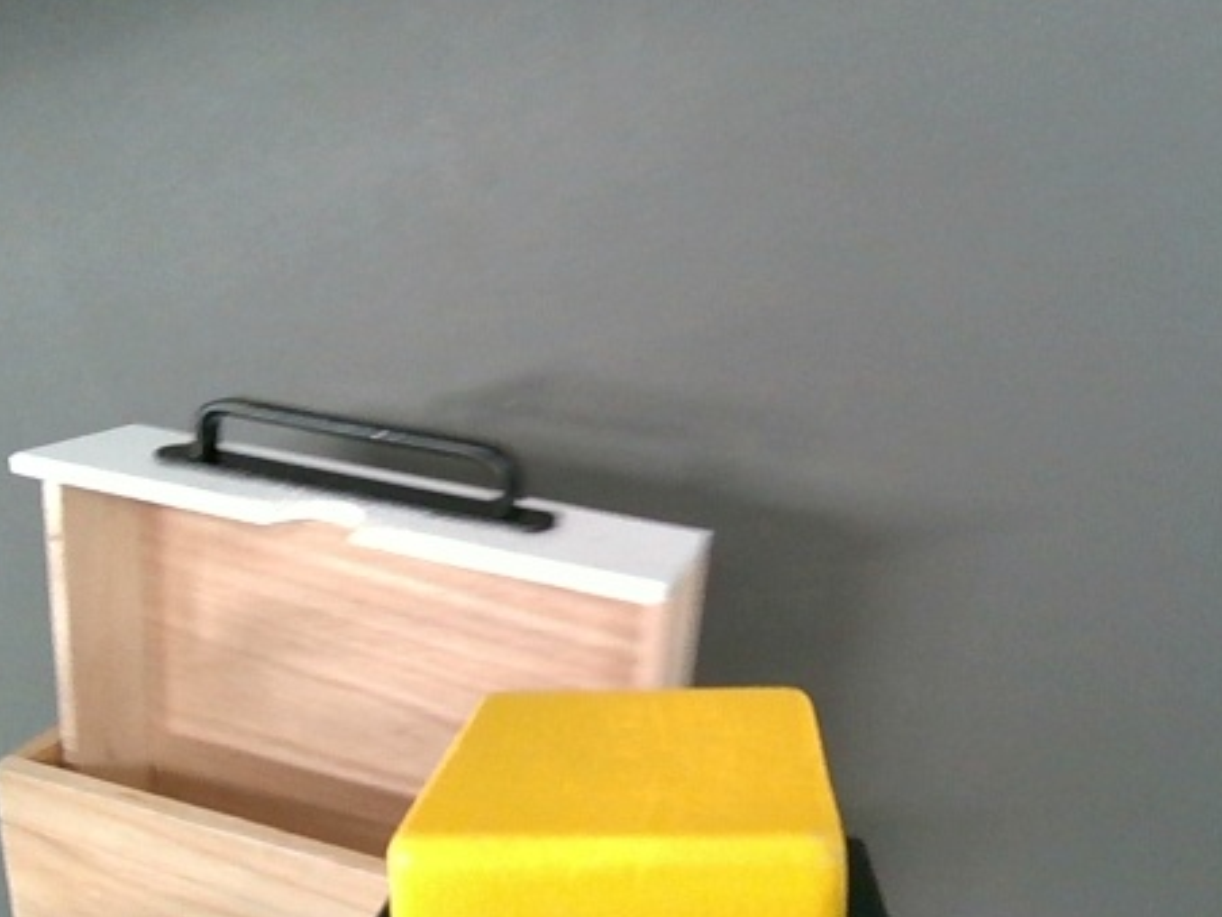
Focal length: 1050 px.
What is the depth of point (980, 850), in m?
0.63
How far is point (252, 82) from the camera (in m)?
0.58
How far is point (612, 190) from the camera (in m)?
0.55
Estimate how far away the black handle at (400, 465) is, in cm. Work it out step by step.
True size ≈ 16.1 cm
Edge pixels: (196, 425), (523, 489)
Size in the image = sqrt((523 - 196)^2 + (489 - 425)^2) = 333 px
Distance = focal length * true size / size in the image = 1050 * 16.1 / 333 = 50.8 cm
